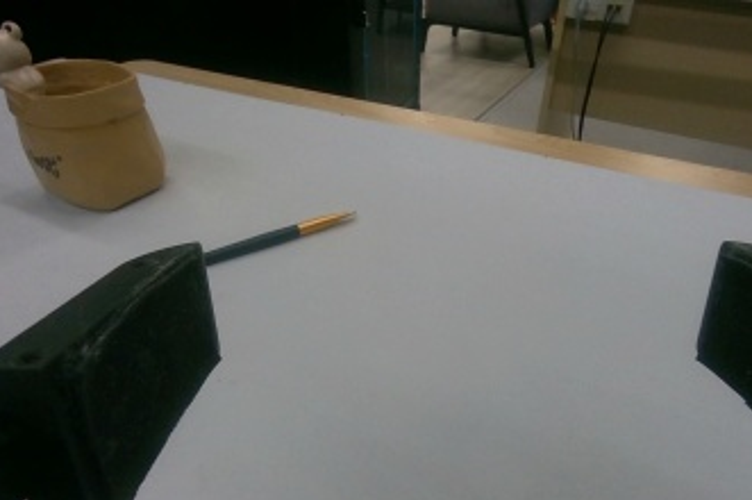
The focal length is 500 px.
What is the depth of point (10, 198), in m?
0.34
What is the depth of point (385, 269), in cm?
28.6
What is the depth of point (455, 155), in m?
0.41
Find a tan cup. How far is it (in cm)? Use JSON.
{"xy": [85, 130], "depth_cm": 29.4}
